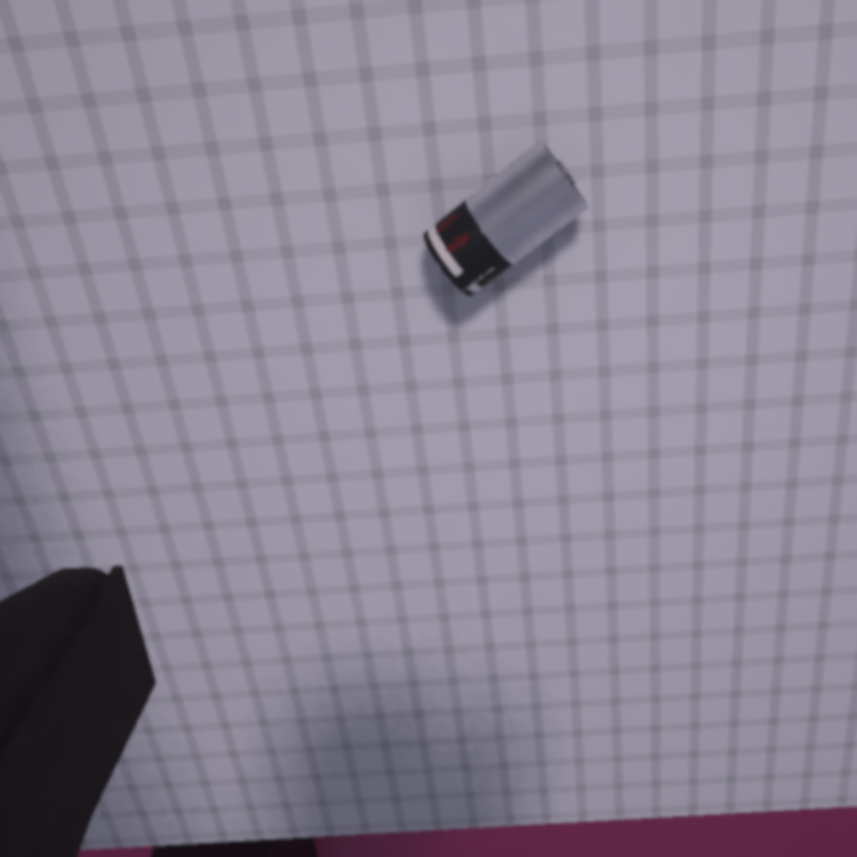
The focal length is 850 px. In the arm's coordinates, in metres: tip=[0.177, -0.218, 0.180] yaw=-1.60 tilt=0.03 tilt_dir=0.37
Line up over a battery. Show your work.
Battery: pixel (504, 220)
Spot straight below the gripper: (505, 175)
Gap right in the image: about -0.001 m
Gap up in the image: about -0.015 m
Image right, in the arm's axes = (cos(yaw), sin(yaw)) = (cos(-1.60), sin(-1.60)) = (-0.029, -1.000)
Image up, in the arm's axes = (-sin(yaw), cos(yaw)) = (1.000, -0.029)
Move = gap right * image right + gap up * image up = -0.001 * (-0.029, -1.000) + (-0.015) * (1.000, -0.029) = (-0.015, 0.001) m
Goal = tip + move = (0.177, -0.218) + (-0.015, 0.001) = (0.162, -0.217) m
Length of the move = sqrt((-0.015)^2 + 0.001^2) = 0.015 m
Already lined up (within 0.02 m)? 0.015 < 0.02, so yes
